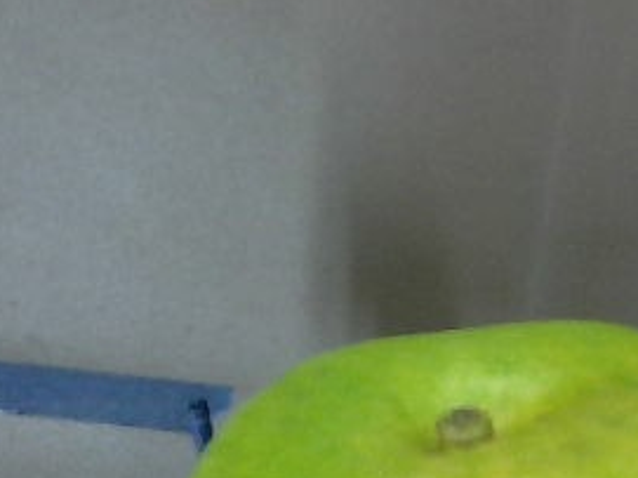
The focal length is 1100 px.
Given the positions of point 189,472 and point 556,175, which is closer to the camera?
point 556,175

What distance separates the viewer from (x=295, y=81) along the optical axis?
7.28 inches

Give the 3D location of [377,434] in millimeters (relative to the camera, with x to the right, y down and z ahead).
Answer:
(7, 22, 128)

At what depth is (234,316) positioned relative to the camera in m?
0.198

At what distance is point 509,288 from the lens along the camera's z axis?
0.192 m

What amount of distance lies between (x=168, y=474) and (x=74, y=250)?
0.149 ft

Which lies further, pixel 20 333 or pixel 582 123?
pixel 20 333

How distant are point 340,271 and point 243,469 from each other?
0.230 ft

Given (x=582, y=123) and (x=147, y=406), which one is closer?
(x=582, y=123)

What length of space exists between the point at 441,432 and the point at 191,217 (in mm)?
79

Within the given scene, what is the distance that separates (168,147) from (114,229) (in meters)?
0.018

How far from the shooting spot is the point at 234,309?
198 mm

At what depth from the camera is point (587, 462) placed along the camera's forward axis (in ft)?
0.387

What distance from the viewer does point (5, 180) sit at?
0.194 m

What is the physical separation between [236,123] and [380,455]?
3.15 inches

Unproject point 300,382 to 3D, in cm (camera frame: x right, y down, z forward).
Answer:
(-0.2, 1.9, 14.6)

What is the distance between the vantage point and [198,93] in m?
0.187

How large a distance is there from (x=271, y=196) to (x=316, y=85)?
2.1 centimetres

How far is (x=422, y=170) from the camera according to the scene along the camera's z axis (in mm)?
187

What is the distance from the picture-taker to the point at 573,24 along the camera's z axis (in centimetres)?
17.8

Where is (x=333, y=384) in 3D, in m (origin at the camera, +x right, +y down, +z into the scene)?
(0.002, 0.018, 0.141)
